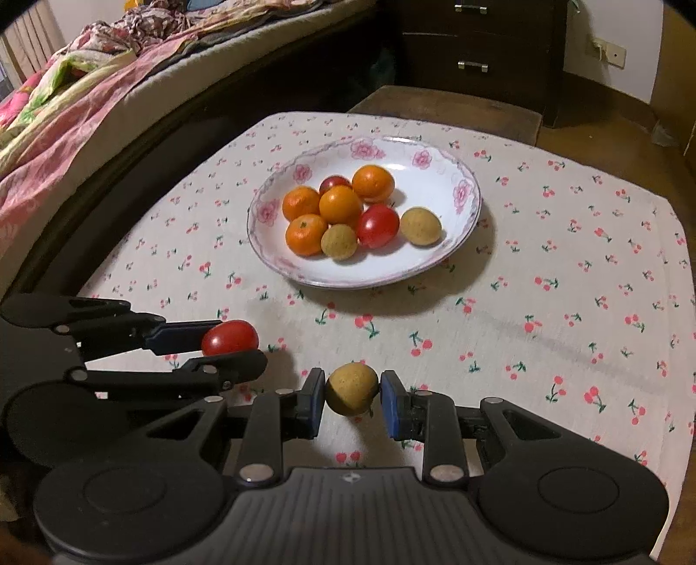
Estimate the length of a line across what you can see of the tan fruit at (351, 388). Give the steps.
True size ≈ 2.5 cm
Opposite edges: (342, 415), (361, 362)
Size in pixels = √((361 − 342)² + (415 − 362)²) = 56 px
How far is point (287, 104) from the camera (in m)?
0.566
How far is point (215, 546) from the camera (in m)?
0.036
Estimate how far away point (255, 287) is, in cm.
25.3
